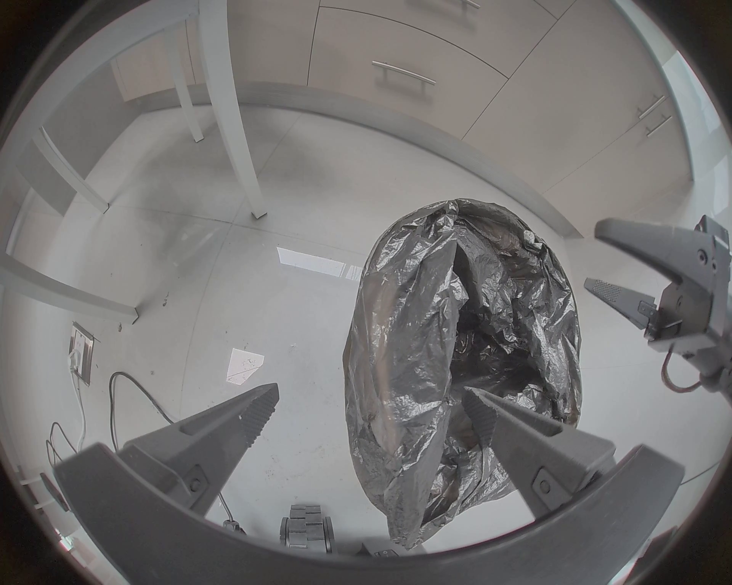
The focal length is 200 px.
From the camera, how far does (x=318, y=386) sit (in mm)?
311

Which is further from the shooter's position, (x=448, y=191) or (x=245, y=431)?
(x=448, y=191)

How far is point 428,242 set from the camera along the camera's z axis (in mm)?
104

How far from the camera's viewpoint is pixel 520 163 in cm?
44.9

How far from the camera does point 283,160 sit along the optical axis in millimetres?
406

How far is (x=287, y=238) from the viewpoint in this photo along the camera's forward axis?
1.188 ft

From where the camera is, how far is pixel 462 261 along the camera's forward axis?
14.0 cm

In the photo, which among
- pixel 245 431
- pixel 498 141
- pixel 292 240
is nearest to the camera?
pixel 245 431

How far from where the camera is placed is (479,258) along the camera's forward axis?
140 mm

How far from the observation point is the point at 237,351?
11.40 inches

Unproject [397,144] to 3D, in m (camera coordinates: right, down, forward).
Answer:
(0.097, -0.465, 0.528)

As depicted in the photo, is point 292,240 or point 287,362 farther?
point 292,240

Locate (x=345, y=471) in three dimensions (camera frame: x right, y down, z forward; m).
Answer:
(-0.037, 0.323, 0.278)

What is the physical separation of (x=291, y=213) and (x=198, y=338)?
0.977 feet

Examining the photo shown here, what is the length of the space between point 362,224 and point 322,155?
23.1 centimetres

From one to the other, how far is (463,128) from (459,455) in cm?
67.9

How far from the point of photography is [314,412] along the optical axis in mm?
297

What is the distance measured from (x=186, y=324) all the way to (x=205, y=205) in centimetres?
25.3

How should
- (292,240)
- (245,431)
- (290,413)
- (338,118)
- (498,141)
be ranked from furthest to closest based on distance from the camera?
1. (338,118)
2. (498,141)
3. (292,240)
4. (290,413)
5. (245,431)

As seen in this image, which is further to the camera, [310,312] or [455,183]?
[455,183]

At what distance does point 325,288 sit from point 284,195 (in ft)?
0.754

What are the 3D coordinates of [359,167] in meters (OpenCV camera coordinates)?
(-0.018, -0.324, 0.458)

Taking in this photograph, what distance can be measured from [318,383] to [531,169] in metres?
0.839
